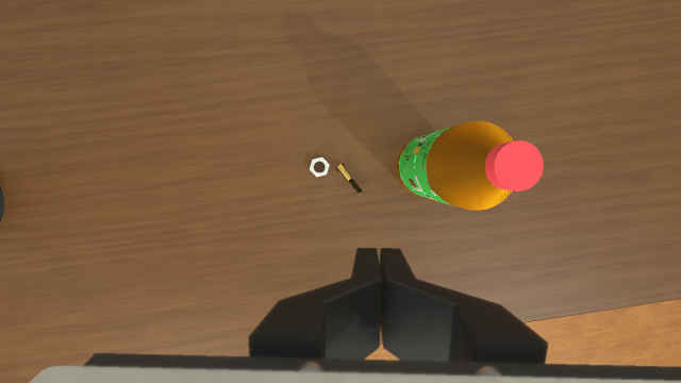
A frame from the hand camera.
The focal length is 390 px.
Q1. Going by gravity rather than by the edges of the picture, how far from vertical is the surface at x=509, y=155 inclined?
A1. About 90 deg.

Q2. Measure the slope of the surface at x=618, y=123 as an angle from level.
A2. About 0 deg.

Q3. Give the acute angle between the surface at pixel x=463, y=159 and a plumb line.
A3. About 27 deg.

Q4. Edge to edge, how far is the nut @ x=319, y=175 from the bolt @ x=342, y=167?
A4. About 0.008 metres.

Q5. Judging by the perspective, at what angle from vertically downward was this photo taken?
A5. About 5 deg.

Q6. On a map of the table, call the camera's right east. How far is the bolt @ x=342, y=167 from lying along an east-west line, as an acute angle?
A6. About 51 deg.

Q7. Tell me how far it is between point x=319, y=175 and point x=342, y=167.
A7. About 0.025 metres.

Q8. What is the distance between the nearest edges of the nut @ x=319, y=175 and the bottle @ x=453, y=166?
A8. About 0.074 metres.

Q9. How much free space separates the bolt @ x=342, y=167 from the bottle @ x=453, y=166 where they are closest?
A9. About 0.043 metres.

